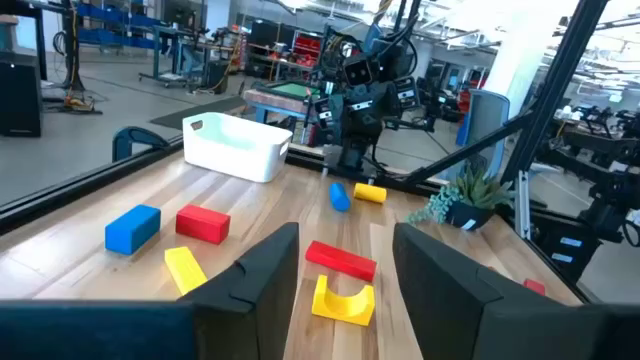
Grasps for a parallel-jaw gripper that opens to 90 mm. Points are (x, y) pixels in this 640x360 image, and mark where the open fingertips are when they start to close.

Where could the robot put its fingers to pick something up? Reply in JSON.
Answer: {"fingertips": [[299, 300], [381, 318]]}

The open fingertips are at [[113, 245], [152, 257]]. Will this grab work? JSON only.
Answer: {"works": false, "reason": "finger_hits_object"}

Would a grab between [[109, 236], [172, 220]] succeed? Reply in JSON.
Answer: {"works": false, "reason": "finger_hits_object"}

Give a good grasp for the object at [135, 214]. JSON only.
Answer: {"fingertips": [[106, 252], [162, 220]]}

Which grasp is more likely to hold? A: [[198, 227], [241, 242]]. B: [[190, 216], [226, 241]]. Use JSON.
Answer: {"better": "B", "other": "finger_hits_object"}

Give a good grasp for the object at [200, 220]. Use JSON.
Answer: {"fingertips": [[168, 223], [237, 232]]}

